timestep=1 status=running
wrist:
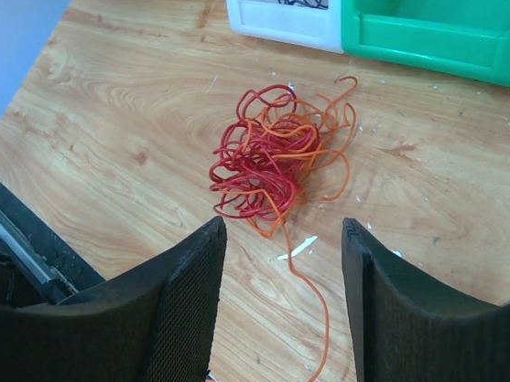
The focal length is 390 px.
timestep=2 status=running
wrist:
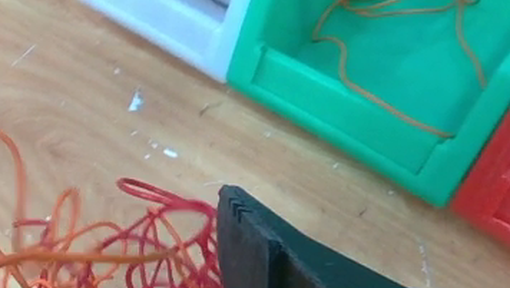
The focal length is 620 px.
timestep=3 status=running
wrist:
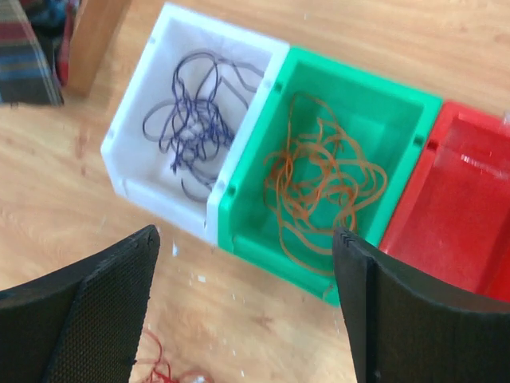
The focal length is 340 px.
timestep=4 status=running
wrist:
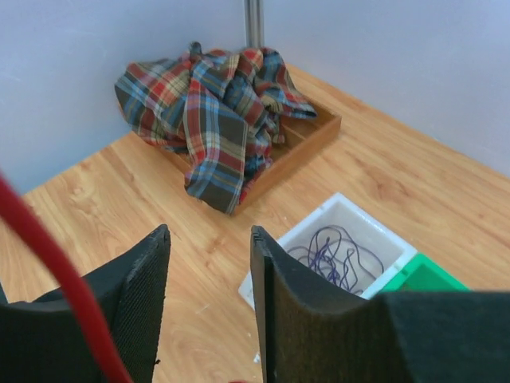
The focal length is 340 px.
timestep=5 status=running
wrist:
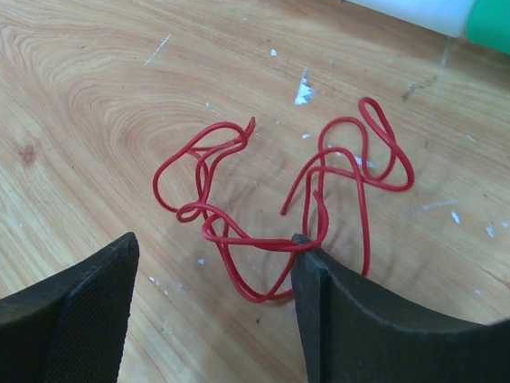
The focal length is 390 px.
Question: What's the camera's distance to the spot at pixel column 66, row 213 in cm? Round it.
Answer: Roughly 21 cm.

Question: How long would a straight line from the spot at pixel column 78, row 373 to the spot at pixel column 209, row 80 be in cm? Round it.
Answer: Roughly 15 cm.

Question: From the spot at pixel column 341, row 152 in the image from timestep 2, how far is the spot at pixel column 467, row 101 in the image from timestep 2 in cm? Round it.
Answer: The distance is about 7 cm.

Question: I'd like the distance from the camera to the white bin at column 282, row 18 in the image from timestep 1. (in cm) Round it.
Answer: About 31 cm.

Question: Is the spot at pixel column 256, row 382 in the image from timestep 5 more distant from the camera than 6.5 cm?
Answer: Yep

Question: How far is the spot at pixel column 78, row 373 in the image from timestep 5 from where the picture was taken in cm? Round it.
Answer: That's 9 cm.

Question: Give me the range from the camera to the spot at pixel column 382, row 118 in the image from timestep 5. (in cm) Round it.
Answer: Its depth is about 16 cm.

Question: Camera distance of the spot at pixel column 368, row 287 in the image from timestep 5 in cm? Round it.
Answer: 10 cm or so.

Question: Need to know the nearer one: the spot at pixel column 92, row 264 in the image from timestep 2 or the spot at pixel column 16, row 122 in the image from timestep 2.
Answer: Should be the spot at pixel column 92, row 264 in the image from timestep 2.

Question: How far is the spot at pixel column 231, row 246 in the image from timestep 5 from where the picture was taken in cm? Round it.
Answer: It's 17 cm away.

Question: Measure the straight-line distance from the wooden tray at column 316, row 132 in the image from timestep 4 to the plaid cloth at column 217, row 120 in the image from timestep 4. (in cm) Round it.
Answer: roughly 18 cm

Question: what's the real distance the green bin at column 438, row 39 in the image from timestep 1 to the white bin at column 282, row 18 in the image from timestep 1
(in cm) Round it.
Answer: About 13 cm apart.

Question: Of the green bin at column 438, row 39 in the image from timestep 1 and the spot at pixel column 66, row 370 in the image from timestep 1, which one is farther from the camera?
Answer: The green bin at column 438, row 39 in the image from timestep 1 is the farther one.

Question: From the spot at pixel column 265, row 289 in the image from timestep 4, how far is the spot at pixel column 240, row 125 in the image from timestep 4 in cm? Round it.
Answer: My estimate is 43 cm.

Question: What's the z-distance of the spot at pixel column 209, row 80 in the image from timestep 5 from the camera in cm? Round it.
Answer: Roughly 20 cm from the viewpoint.

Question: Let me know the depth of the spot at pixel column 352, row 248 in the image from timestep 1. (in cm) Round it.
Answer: Around 12 cm.

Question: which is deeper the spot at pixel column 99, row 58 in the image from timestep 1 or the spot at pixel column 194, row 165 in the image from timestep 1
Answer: It's the spot at pixel column 99, row 58 in the image from timestep 1.

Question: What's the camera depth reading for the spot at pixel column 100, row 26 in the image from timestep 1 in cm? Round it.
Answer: The spot at pixel column 100, row 26 in the image from timestep 1 sits about 56 cm away.

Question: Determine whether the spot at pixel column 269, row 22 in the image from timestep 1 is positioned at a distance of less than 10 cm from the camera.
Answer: Nope

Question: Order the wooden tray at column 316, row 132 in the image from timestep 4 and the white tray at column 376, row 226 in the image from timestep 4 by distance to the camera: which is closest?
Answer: The white tray is closer to the camera.

